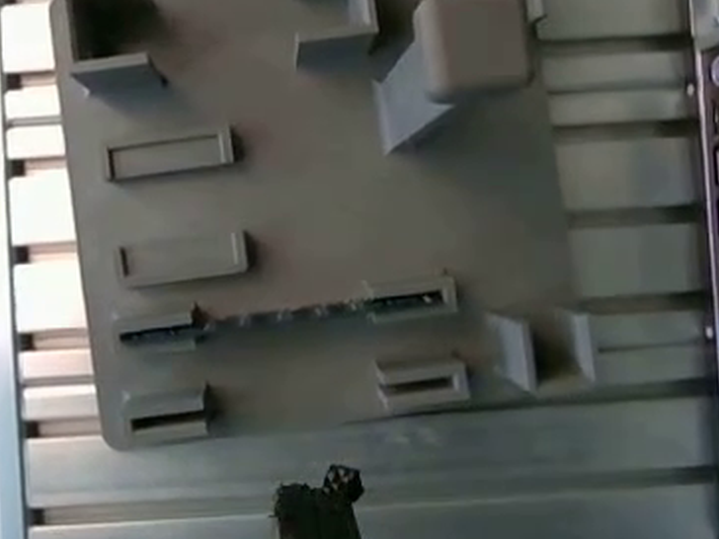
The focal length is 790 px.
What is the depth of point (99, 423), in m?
0.35
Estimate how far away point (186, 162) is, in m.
0.34
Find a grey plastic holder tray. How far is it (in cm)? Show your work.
Position in the image: (313, 160)
Edges: (76, 217), (553, 159)
Span in pixels = sqrt((553 - 76)**2 + (217 - 159)**2) = 481 px
Actual span ~ 21.4 cm
Depth = focal length * actual span / span in pixels = 790 * 21.4 / 481 = 35.1 cm
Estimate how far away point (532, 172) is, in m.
0.35
